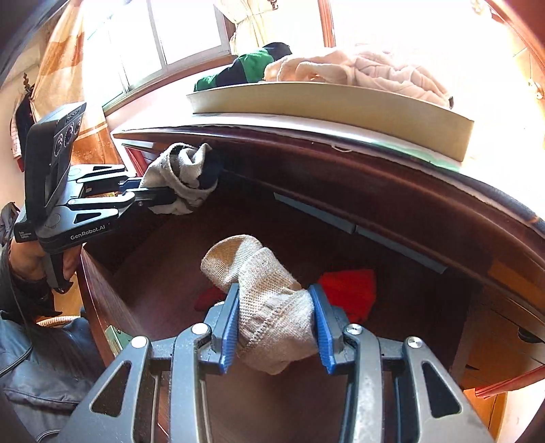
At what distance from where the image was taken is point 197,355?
0.06 metres

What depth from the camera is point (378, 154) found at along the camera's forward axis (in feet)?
0.34

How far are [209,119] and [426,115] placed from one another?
0.20 metres

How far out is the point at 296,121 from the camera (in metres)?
0.15

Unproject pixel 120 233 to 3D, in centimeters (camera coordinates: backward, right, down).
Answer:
(-25.8, -23.6, -0.3)

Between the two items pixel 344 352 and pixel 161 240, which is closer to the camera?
pixel 344 352

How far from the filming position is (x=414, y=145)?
107mm

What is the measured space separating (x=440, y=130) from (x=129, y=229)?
38.0cm

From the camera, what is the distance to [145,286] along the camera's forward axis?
24.0 cm

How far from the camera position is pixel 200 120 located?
197mm

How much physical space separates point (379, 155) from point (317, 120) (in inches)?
2.63

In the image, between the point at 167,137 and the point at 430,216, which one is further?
the point at 167,137

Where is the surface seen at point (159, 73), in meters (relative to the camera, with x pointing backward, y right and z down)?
(-1.057, -0.877, -1.235)

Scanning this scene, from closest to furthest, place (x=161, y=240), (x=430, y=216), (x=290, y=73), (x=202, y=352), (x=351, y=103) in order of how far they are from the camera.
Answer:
(x=202, y=352)
(x=430, y=216)
(x=351, y=103)
(x=290, y=73)
(x=161, y=240)

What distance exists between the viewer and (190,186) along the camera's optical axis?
185mm

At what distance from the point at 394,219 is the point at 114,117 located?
88.38 inches

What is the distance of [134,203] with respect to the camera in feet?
0.51
